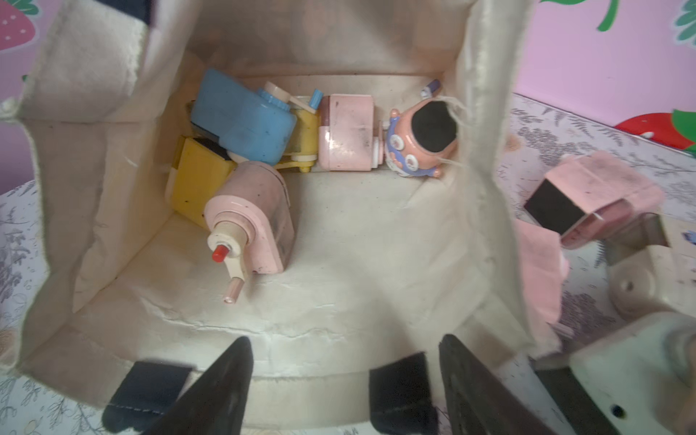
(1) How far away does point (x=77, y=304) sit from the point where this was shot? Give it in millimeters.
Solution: 171
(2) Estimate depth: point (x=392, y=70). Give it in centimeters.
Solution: 29.4
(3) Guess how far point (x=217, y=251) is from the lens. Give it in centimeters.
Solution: 18.7
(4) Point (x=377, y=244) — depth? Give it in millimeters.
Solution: 255
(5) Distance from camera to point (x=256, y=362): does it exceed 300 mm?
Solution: no
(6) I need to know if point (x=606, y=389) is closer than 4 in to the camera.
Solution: no
